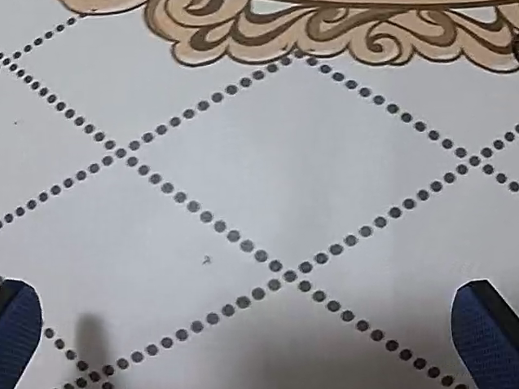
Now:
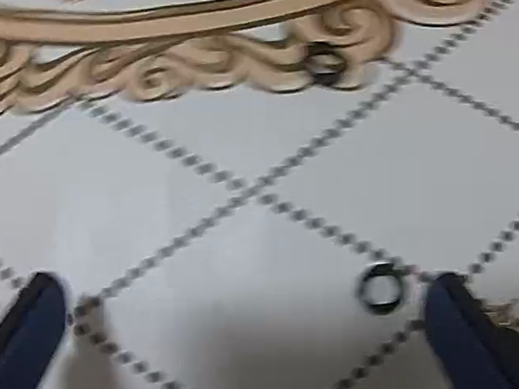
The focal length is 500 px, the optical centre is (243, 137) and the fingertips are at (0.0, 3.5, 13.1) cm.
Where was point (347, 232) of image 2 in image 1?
out of view
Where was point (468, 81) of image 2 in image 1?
out of view
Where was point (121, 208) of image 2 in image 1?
[351, 166]
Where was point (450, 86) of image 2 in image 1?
out of view
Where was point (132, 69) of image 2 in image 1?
[356, 32]
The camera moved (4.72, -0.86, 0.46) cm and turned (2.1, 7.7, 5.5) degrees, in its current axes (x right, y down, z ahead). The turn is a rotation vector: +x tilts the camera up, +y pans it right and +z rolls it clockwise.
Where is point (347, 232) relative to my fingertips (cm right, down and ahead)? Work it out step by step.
Same point in image 1: out of view, so can't triangulate
Depth by eye: about 13.2 cm
Right of the camera = (x - centre x) * depth / focal length = (347 - 243) * 13.2 / 500 = 2.7 cm
Down from the camera = (y - centre y) * depth / focal length = (232 - 137) * 13.2 / 500 = 2.5 cm
Offset = (right, down, depth) - fingertips = (2.7, 2.5, 13.2) - (0.0, 3.5, 13.1) = (2.7, -1.0, 0.1) cm
Between the fingers? maybe
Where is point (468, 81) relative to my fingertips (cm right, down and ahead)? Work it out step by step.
Same point in image 1: out of view, so can't triangulate
Depth by eye: about 14.9 cm
Right of the camera: about 7.2 cm
Down from the camera: about -1.8 cm
Offset = (right, down, depth) - fingertips = (7.2, -1.8, 14.9) - (0.0, 3.5, 13.1) = (7.2, -5.3, 1.8) cm
Between the fingers? no
